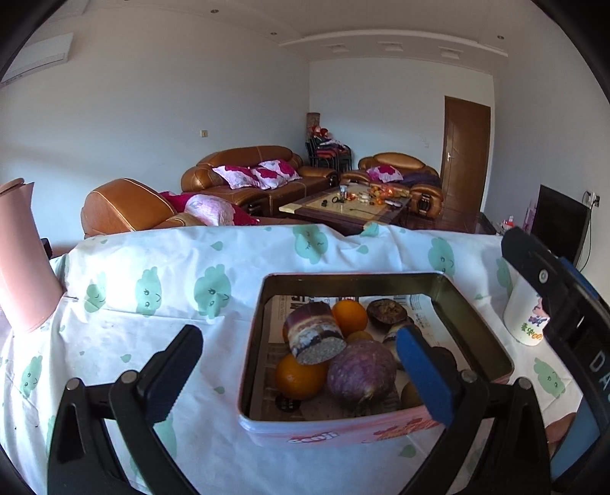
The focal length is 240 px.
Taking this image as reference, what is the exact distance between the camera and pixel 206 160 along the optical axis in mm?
2411

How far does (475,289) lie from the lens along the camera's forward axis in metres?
0.25

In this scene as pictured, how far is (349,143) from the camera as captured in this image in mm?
3974

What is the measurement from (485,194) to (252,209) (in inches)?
158.52

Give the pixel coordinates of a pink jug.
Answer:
(21, 259)

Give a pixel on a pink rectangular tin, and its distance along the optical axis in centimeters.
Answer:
(343, 430), 10.3 centimeters

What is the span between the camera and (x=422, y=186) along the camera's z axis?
2847mm

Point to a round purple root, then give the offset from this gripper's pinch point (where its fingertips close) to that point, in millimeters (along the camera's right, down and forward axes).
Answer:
(360, 374), offset (39, 35, -3)

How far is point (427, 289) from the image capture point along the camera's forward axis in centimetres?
24.4

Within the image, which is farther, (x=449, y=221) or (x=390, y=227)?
(x=449, y=221)

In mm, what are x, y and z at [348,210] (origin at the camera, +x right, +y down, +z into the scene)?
(361, -360, 1631)

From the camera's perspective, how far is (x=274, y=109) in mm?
3250

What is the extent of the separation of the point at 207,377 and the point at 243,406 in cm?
6.8

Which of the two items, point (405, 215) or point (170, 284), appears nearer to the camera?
point (170, 284)

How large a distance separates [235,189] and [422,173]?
9.193 ft

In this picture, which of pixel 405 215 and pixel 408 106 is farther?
pixel 408 106

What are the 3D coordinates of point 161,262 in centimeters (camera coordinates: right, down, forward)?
(-17.3, 0.2, 25.9)

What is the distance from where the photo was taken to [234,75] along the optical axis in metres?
2.36

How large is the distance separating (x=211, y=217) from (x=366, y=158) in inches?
132.33

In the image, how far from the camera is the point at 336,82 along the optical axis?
3513 millimetres

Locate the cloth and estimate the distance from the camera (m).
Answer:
[152,289], 0.248 m
